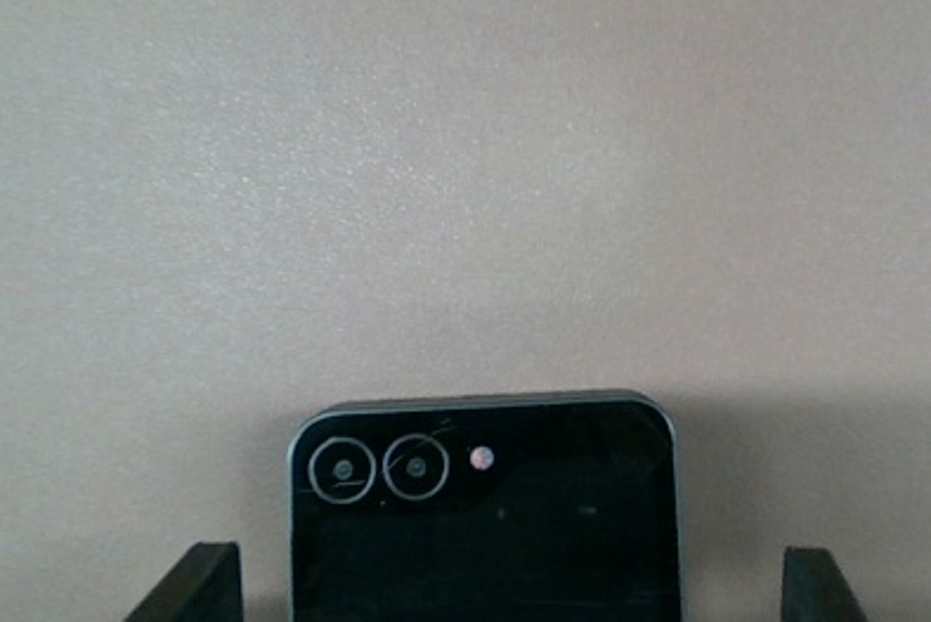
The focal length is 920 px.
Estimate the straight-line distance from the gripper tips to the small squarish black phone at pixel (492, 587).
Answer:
7 mm
